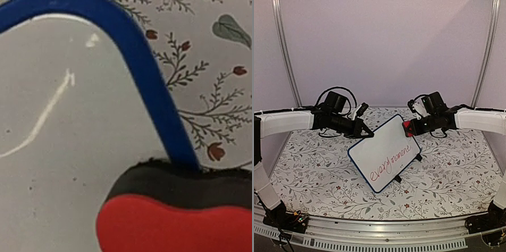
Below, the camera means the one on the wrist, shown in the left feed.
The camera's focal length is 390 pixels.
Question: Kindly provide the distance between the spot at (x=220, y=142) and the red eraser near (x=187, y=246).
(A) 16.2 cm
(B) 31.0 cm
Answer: A

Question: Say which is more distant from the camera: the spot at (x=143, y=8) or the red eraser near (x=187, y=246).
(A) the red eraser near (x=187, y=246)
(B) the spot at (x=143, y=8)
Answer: B

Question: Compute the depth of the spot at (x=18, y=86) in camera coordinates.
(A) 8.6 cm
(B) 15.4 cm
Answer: A

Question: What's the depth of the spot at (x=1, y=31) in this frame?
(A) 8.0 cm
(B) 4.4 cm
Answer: A

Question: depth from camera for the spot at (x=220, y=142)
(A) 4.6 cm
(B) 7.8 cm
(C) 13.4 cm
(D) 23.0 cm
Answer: D

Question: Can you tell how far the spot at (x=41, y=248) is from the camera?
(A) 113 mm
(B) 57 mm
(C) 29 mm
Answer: A

